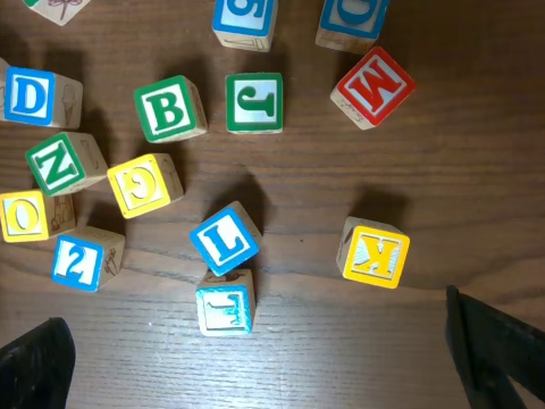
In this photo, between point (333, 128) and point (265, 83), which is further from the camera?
point (333, 128)

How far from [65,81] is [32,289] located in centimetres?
14.5

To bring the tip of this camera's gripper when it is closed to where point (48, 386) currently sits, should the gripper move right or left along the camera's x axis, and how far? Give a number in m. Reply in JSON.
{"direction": "left", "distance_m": 0.045}

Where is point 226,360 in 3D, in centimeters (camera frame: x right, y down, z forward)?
(-3.1, 10.5, 24.7)

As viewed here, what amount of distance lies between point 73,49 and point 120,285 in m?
0.16

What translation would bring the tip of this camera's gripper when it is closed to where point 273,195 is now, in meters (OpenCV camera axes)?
(0.007, -0.040, 0.137)

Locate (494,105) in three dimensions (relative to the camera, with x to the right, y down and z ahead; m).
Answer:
(0.128, -0.058, 0.221)

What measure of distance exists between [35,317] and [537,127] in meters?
0.34

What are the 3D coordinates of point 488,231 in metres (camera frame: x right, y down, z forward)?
(0.130, 0.016, 0.230)

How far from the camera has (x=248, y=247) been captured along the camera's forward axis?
8.05 inches

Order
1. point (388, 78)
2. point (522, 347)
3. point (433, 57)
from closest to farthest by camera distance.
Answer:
point (522, 347) → point (388, 78) → point (433, 57)

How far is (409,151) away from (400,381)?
14.7 cm

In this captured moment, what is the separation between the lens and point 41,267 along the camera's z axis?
0.24 meters

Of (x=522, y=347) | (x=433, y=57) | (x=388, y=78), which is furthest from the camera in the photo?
(x=433, y=57)

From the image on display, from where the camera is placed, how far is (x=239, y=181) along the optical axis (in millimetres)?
231

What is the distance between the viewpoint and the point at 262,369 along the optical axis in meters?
0.25

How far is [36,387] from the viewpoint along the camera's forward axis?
0.08 metres

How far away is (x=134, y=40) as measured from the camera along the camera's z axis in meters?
0.22

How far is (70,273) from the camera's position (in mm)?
211

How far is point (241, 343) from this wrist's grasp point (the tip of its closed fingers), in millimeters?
162

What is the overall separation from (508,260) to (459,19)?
0.14 m

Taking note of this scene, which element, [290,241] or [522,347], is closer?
[522,347]

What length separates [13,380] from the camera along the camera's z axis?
70 millimetres

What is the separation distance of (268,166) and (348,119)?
0.06 metres

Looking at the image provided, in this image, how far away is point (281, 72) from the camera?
0.22 metres

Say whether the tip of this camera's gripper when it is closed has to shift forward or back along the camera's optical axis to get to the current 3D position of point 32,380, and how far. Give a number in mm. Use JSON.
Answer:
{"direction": "back", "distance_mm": 18}
